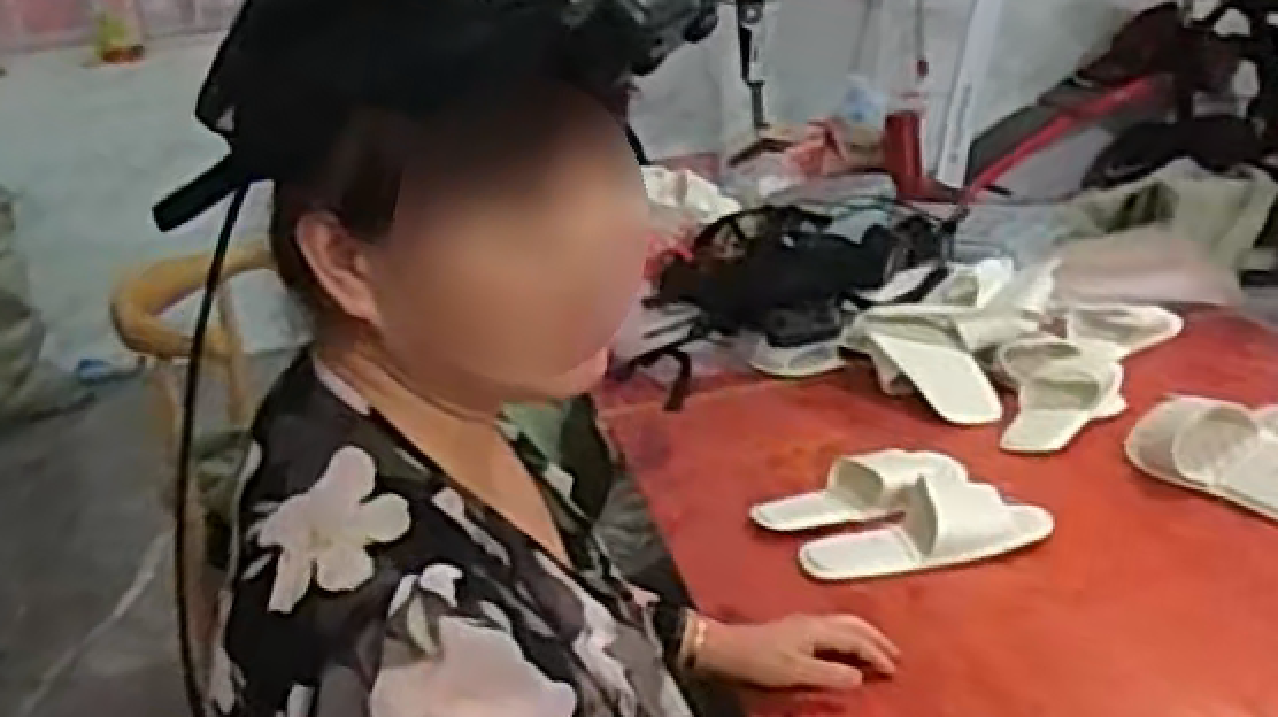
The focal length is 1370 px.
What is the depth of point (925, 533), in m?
1.32
